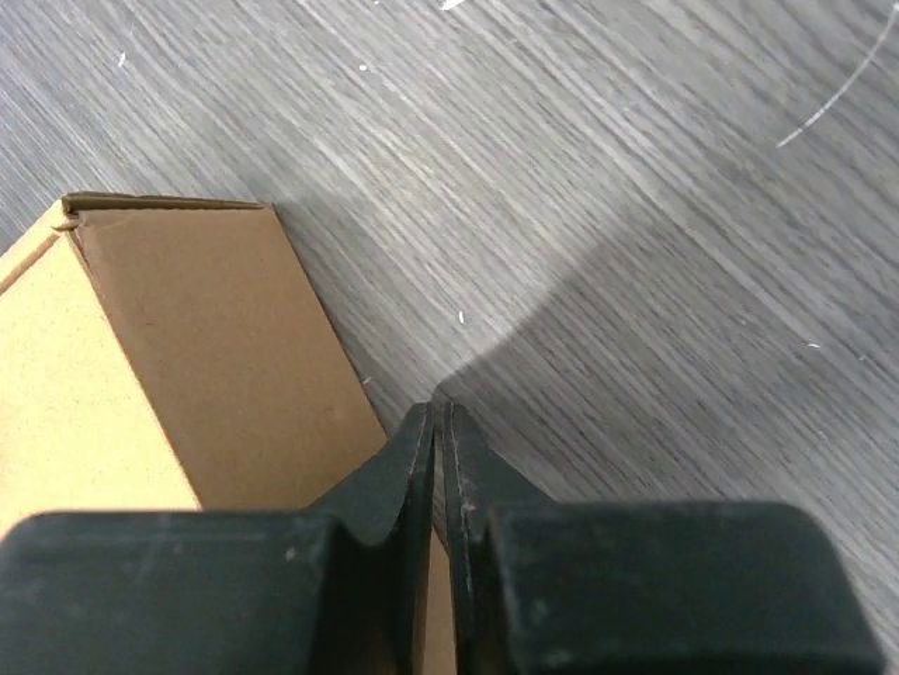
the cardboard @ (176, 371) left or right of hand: left
